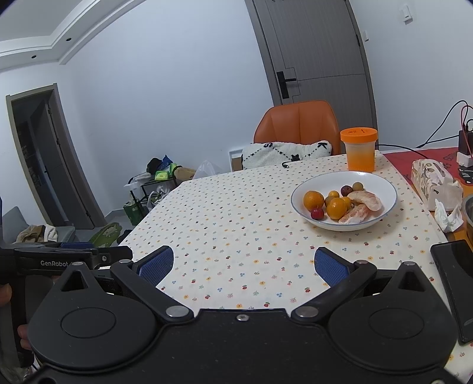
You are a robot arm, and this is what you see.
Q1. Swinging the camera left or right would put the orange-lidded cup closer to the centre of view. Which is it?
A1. Right

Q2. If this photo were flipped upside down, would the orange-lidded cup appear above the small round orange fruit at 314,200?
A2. No

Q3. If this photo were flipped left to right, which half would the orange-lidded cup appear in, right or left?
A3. Left

